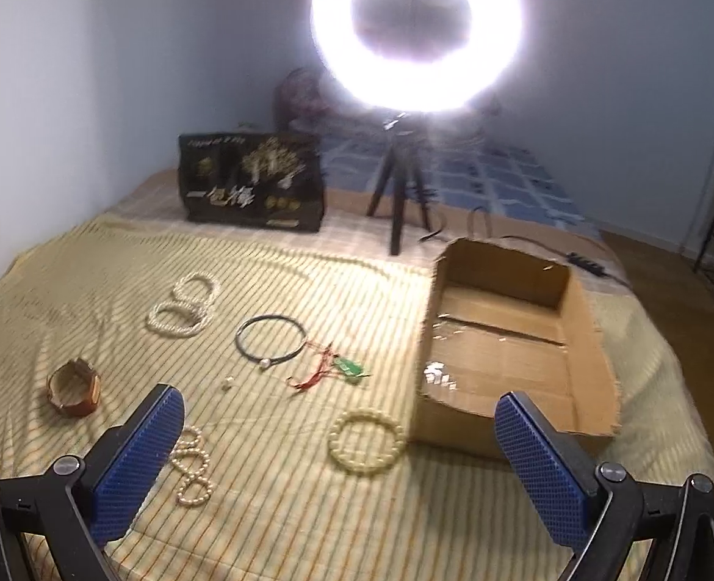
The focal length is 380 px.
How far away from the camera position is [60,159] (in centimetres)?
45.8

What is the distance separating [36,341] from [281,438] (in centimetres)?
30.6

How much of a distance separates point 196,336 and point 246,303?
7.2 cm

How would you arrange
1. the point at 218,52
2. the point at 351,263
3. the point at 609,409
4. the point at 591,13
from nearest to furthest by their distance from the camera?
1. the point at 609,409
2. the point at 351,263
3. the point at 218,52
4. the point at 591,13

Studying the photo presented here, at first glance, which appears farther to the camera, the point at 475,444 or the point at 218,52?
the point at 218,52

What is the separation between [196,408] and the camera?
29.0 centimetres

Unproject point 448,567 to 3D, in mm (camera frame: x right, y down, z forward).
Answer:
(64, 186, 197)

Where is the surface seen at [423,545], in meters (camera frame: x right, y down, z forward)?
(0.048, 0.174, 0.211)

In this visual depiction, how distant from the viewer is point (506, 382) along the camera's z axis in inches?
13.23

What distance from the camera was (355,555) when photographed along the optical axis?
20.3 cm

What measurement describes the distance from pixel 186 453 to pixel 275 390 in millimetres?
97

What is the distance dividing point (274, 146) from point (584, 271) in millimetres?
536

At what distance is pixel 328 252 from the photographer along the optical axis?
1.694ft

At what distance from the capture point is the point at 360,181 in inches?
32.74

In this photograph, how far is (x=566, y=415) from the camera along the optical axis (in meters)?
0.299

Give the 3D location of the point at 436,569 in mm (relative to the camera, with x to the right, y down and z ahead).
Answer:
(56, 185, 196)

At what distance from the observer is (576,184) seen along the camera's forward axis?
160.1cm

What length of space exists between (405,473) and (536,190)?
0.956 m

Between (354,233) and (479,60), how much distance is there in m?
0.322

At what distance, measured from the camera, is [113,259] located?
0.450 meters

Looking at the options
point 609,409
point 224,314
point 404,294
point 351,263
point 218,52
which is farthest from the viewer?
point 218,52

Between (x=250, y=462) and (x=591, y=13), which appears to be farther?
(x=591, y=13)
